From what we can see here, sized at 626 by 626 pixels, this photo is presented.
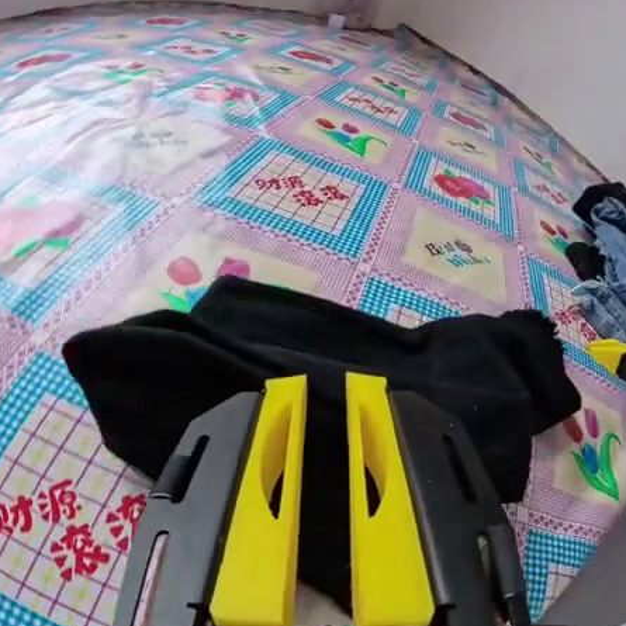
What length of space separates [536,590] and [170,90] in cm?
113.0

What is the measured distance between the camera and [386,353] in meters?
0.459

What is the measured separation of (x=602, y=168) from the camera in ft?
4.348

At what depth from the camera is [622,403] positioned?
0.602 m

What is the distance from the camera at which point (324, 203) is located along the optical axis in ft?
2.191

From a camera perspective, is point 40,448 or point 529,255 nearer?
point 40,448

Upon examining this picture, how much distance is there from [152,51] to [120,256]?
0.874 metres

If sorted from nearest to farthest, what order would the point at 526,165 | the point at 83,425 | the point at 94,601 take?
the point at 94,601 < the point at 83,425 < the point at 526,165

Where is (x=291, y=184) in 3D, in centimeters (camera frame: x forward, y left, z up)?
(67.9, 3.8, 22.2)

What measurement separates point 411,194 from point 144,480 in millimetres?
686

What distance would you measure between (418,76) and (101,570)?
174.0 centimetres

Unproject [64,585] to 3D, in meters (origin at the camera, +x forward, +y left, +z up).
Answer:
(0.249, 0.223, -0.222)

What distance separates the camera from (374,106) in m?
1.041

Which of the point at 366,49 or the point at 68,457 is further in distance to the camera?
the point at 366,49

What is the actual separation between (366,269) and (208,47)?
0.997m

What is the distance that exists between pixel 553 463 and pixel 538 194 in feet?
2.729

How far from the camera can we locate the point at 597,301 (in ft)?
2.301

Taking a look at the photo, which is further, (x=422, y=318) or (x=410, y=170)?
(x=410, y=170)

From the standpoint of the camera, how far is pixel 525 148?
1.259m

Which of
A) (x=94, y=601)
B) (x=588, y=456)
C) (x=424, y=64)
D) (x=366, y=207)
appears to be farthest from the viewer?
(x=424, y=64)

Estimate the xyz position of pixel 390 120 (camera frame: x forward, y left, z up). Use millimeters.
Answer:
(1003, -198, 522)

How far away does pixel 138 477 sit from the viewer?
0.329 meters

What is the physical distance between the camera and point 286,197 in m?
0.653
